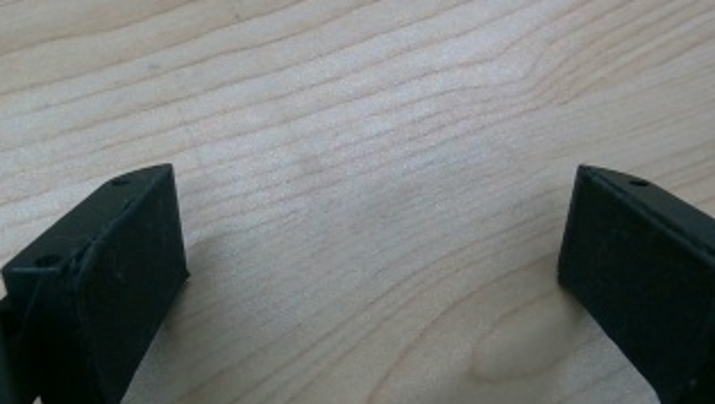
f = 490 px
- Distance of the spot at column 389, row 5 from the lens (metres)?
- 0.132 metres.
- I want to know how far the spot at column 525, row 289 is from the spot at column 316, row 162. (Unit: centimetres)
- 5.2 centimetres.
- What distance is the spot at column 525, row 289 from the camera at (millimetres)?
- 101 millimetres.
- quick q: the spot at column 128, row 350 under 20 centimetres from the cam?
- Yes.
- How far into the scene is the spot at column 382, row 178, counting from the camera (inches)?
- 4.4 inches.
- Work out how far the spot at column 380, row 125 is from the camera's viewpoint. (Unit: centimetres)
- 11.6 centimetres.
